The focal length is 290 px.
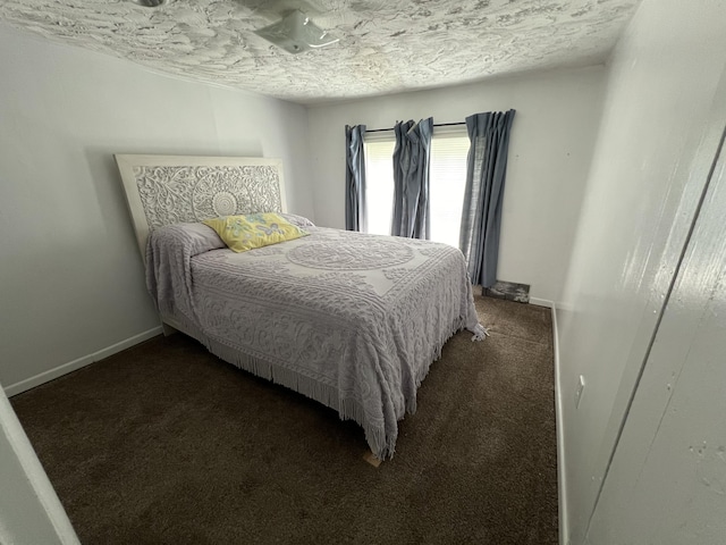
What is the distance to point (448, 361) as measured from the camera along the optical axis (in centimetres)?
208

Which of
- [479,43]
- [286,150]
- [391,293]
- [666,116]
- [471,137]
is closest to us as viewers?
[666,116]

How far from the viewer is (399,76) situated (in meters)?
2.49

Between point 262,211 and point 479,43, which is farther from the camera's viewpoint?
point 262,211

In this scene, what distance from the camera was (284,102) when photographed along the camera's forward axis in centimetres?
337

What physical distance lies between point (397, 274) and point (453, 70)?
1.86 m

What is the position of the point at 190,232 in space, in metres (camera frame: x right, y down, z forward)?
(-1.32, -0.31, 2.18)

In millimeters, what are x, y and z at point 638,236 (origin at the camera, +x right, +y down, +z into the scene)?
(828, -108, 863)

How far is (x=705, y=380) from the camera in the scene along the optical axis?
42 centimetres

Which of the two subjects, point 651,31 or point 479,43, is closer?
point 651,31

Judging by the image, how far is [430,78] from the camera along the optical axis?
8.41 ft

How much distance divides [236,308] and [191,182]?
1.40 m

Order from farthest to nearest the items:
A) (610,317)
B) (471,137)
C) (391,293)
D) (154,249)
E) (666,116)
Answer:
1. (471,137)
2. (154,249)
3. (391,293)
4. (610,317)
5. (666,116)

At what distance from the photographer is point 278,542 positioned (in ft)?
3.58

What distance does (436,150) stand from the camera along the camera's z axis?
3.10 metres

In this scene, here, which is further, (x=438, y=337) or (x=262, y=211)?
(x=262, y=211)

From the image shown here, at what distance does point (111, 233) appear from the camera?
2.14m

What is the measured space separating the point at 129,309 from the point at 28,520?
248 centimetres

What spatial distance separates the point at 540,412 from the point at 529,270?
1664 millimetres

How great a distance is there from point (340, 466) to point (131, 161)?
2.45 m

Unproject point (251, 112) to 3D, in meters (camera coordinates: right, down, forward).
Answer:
(-1.17, -1.67, 2.99)

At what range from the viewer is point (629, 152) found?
114 cm

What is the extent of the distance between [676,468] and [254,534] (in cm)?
134
